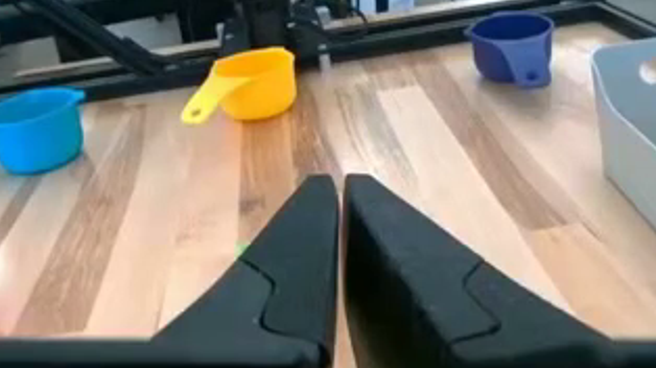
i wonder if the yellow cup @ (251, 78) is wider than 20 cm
Nope
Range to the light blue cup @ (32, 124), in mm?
It's roughly 583 mm from the lens.
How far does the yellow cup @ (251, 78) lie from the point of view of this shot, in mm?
It's about 620 mm away.
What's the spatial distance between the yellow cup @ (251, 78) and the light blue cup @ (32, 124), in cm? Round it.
20 cm
